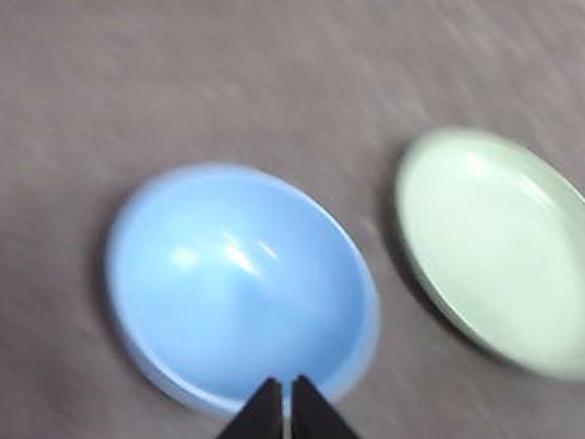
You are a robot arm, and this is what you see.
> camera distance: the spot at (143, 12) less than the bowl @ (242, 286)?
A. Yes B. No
B
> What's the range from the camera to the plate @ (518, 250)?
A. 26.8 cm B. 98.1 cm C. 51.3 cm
C
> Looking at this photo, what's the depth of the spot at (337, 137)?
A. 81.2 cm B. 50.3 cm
B
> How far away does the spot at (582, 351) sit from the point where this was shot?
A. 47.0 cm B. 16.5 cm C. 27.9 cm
A
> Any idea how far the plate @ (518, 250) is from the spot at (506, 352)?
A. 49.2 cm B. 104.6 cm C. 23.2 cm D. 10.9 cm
D
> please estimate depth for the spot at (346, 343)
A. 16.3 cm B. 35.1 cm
B
